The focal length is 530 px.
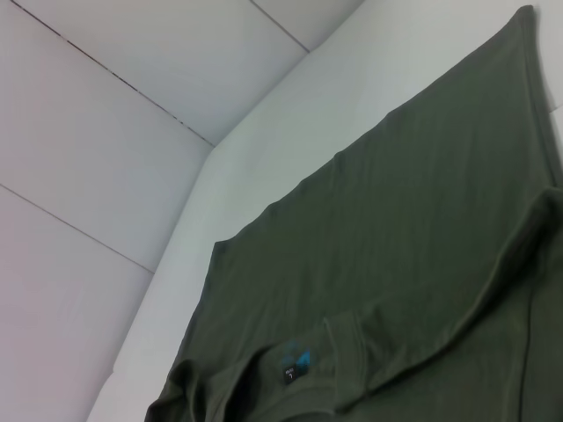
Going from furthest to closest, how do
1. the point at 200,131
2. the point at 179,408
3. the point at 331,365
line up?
1. the point at 200,131
2. the point at 179,408
3. the point at 331,365

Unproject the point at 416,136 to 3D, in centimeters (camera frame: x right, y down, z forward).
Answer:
(12.5, -7.4, 51.6)

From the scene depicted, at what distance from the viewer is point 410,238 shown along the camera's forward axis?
1.403ft

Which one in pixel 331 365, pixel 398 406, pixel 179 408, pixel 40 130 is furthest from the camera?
pixel 40 130

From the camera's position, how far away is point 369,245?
0.47 m

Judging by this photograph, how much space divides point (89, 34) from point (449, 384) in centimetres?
110.6

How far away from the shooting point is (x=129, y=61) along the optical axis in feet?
3.90

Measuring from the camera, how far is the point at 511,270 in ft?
1.01

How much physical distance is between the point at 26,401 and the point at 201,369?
43.1cm

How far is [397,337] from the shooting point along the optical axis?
0.37 m

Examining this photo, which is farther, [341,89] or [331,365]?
[341,89]

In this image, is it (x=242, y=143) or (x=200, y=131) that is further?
(x=200, y=131)

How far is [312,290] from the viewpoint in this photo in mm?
510

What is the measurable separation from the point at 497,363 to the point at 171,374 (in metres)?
0.45

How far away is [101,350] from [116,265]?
169 mm

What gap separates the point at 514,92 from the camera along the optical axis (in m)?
0.43

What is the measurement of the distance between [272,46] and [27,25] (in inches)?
20.89

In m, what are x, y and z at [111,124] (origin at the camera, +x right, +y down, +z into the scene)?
(-0.386, -0.196, 1.182)

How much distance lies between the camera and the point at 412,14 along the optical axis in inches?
28.27

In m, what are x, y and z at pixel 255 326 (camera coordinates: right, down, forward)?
(-0.033, 0.121, 0.568)

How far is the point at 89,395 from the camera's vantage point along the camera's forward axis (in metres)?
0.93

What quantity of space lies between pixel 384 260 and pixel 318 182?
229 millimetres

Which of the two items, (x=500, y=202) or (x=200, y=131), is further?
(x=200, y=131)
